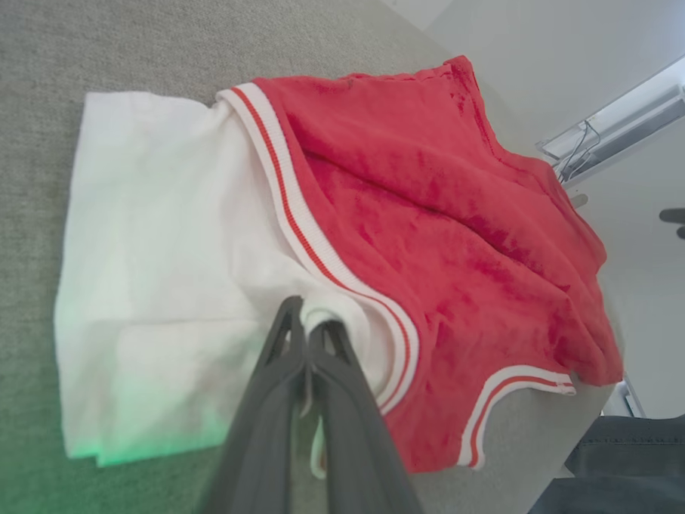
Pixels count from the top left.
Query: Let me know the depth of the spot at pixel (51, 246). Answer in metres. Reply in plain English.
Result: The camera sees the spot at pixel (51, 246) at a depth of 0.097 m.
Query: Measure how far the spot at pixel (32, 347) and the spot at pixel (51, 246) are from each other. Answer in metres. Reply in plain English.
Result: The real-world distance between the spot at pixel (32, 347) and the spot at pixel (51, 246) is approximately 0.028 m.
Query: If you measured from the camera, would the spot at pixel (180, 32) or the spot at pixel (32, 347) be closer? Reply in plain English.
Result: Looking at the spot at pixel (180, 32) and the spot at pixel (32, 347), what sits nearer the lens is the spot at pixel (32, 347).
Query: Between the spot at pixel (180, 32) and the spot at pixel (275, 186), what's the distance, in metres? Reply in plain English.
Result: The spot at pixel (180, 32) and the spot at pixel (275, 186) sit about 0.091 m from each other.
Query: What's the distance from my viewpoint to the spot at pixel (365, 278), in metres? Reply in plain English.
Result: From the viewpoint of this photo, the spot at pixel (365, 278) is 0.159 m away.
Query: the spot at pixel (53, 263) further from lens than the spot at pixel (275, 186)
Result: nope
